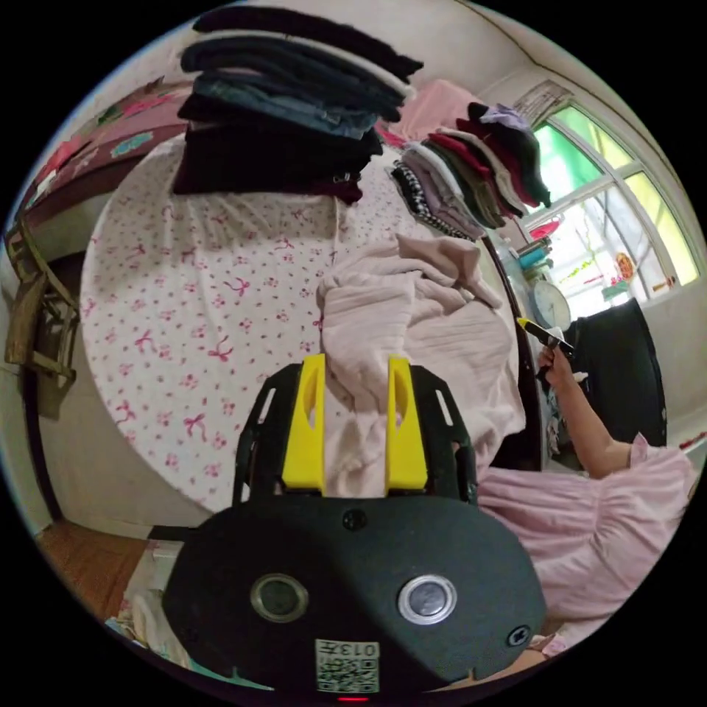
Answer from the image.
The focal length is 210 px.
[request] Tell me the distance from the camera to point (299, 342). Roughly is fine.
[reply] 280 millimetres
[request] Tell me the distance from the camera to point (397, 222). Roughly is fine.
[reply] 482 millimetres
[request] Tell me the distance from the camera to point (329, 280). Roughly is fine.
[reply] 315 millimetres
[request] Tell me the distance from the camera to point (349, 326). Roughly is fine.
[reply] 292 millimetres
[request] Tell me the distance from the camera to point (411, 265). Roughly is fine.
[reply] 399 millimetres
